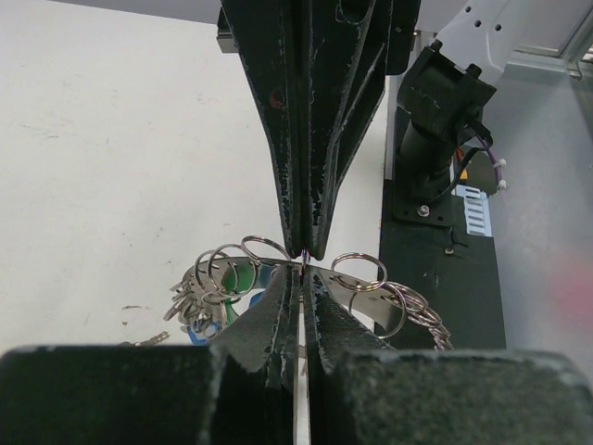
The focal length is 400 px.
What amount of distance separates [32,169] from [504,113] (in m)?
0.619

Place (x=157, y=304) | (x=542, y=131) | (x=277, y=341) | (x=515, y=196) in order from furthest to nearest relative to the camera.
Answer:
(x=542, y=131) > (x=515, y=196) > (x=157, y=304) > (x=277, y=341)

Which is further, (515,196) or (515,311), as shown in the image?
(515,196)

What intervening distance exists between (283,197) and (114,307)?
317 mm

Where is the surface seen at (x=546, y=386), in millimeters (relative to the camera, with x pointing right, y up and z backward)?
(20, -13, -31)

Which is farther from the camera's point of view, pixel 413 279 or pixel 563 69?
pixel 563 69

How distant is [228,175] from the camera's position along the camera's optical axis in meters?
0.478

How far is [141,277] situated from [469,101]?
36.2cm

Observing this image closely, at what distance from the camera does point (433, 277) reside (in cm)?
41.2

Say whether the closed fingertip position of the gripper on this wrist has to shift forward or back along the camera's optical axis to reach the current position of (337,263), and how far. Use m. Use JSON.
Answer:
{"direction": "forward", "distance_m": 0.264}

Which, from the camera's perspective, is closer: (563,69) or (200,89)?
(200,89)

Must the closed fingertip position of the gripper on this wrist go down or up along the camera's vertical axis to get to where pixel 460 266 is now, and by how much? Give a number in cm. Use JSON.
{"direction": "down", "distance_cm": 2.7}

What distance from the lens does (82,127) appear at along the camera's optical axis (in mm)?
512

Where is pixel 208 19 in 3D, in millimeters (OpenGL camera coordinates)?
(-145, 335, -670)

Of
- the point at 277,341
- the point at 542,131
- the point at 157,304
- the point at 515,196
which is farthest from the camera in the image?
the point at 542,131

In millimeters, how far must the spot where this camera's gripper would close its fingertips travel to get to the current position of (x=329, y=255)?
276

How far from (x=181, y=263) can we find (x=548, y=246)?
1.320 feet

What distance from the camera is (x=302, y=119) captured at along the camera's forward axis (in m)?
0.119

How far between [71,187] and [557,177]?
0.589m

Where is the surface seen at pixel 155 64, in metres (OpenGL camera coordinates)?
(-0.205, 0.229, -0.588)

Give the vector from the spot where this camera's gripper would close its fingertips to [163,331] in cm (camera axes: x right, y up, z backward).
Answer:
(-12.5, -8.0, -22.3)

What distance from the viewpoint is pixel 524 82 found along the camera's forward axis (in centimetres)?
61.1

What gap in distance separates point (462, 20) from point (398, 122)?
0.584 feet

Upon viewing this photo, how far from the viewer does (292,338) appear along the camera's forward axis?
87 millimetres

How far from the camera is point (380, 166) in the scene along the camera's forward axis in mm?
496

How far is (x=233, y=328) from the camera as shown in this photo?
89 millimetres

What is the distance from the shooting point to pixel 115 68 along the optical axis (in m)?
0.580
